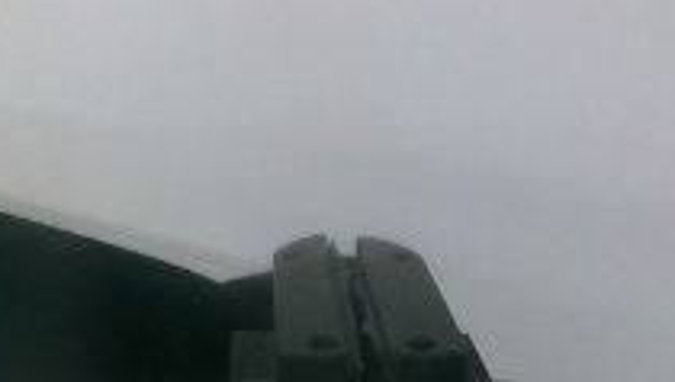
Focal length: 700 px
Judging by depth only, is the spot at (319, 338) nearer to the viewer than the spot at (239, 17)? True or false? True
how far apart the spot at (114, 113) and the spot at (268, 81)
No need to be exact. 5 cm
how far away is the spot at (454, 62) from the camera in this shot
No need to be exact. 23 cm
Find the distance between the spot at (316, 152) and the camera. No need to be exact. 21 cm
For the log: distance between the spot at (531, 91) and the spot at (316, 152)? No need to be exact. 7 cm
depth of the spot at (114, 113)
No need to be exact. 22 cm
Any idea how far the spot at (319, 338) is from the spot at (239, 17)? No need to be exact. 18 cm
